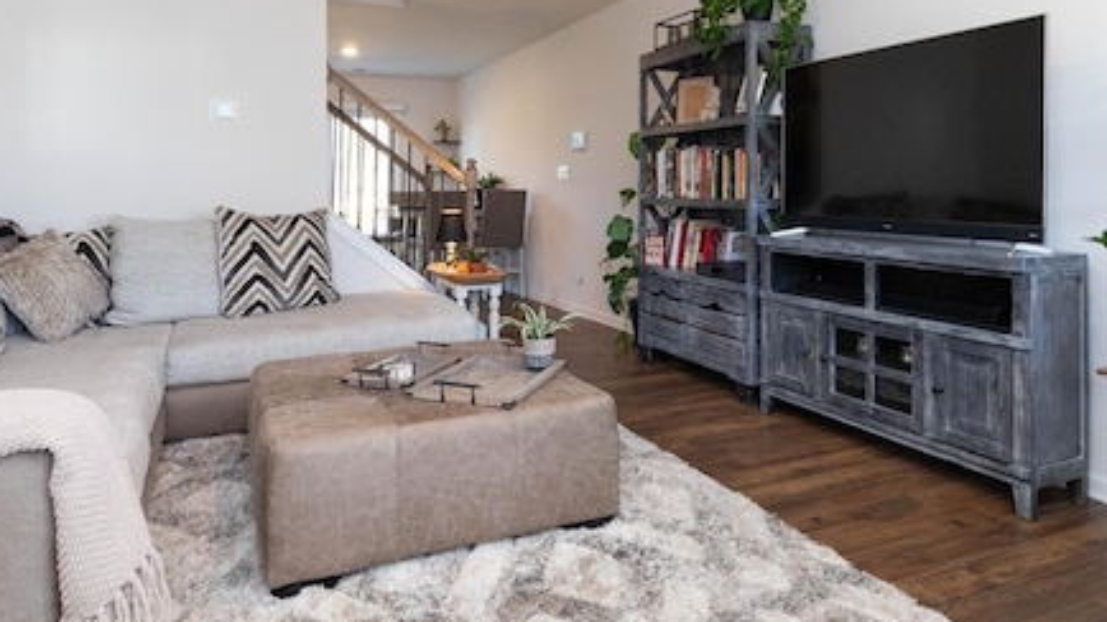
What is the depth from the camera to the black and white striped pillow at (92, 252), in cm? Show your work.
Opposite edges: (105, 225), (106, 280)
Physical span parallel to the image plane: about 23.3 cm
Span in the image = sqrt((106 - 105)^2 + (280 - 225)^2) = 55 px
Focal length: about 780 px
Depth = focal length * physical span / span in the image = 780 * 23.3 / 55 = 330.4 cm
